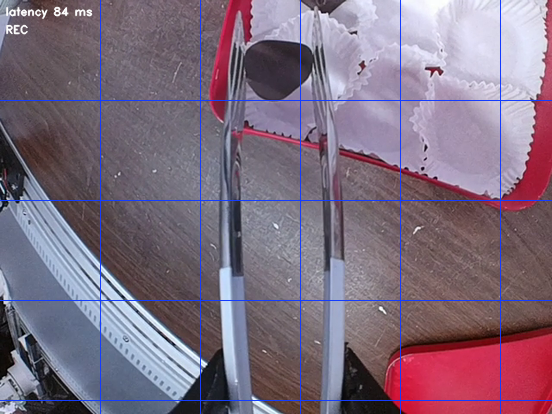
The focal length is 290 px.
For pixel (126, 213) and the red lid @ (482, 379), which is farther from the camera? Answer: pixel (126, 213)
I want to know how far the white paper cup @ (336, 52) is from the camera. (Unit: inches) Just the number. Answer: 6.0
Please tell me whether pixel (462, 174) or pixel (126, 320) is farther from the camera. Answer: pixel (126, 320)
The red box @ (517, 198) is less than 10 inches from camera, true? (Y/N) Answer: Y.
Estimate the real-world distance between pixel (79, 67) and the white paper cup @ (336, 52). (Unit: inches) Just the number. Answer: 11.3
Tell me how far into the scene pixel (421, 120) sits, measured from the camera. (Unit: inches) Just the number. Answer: 5.7
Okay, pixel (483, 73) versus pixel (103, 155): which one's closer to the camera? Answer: pixel (483, 73)
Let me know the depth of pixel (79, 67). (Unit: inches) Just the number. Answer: 10.0
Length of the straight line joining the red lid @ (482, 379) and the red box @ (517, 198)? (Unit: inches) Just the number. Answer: 7.3
